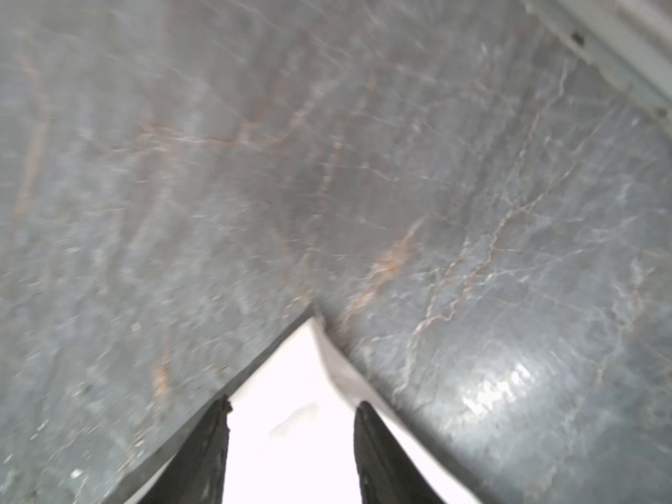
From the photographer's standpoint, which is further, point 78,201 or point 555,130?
point 78,201

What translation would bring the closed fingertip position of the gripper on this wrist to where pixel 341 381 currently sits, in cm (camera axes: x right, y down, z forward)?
(1.8, 1.4, 6.1)

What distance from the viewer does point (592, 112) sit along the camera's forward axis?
0.435 ft

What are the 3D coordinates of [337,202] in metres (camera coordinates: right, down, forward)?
(-0.001, -0.024, 0.149)

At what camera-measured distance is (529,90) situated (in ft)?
0.441

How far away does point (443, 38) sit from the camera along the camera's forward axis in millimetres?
137

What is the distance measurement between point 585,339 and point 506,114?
9.6cm

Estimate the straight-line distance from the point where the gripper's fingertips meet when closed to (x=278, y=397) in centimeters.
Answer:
7.5

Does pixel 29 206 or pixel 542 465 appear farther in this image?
pixel 29 206

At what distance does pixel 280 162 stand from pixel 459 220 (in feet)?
0.306

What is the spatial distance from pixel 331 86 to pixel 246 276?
105 mm

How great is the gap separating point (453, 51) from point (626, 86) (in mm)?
65

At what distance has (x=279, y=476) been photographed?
0.163m

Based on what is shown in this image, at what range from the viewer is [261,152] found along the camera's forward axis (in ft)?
0.500

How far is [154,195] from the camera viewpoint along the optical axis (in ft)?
0.537

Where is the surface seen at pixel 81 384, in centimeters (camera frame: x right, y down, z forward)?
(-19.1, 9.3, 18.4)

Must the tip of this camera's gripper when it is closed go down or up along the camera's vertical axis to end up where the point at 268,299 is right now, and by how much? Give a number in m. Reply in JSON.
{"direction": "up", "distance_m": 0.025}

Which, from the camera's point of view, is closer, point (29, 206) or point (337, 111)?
point (337, 111)

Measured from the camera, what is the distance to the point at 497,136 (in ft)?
0.450

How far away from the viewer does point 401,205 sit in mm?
145

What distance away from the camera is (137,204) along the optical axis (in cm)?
16.6

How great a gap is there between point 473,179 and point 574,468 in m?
0.127

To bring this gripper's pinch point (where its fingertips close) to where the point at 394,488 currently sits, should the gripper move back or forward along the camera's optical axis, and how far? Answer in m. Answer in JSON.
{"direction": "back", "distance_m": 0.032}

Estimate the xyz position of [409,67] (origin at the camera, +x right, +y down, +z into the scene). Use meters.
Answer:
(0.033, -0.081, 0.140)

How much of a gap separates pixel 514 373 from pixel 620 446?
46mm
